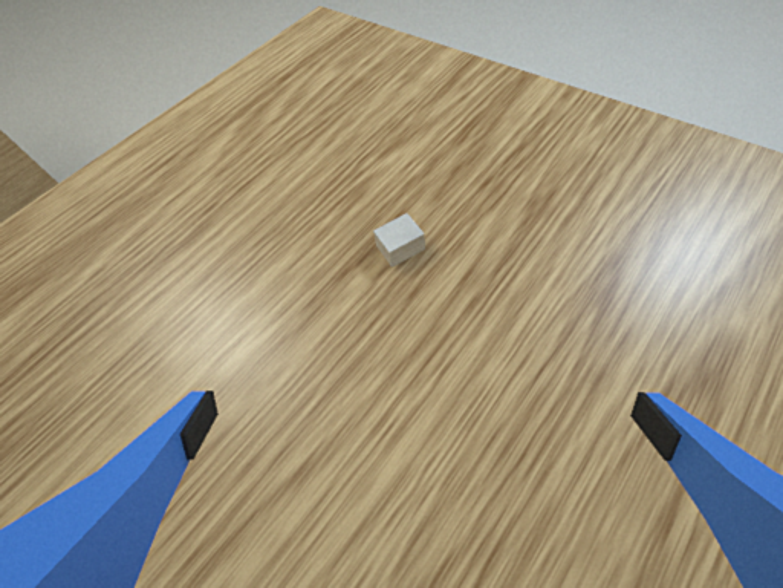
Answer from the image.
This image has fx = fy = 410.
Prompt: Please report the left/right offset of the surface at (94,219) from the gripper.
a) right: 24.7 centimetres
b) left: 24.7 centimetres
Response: b

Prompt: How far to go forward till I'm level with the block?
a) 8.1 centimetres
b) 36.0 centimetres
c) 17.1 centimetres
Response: c

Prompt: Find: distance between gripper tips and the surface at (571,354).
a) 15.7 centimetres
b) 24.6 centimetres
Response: a

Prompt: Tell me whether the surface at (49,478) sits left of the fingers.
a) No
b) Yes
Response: b

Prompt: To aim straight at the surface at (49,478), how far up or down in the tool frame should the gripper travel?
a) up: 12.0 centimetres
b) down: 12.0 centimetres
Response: b

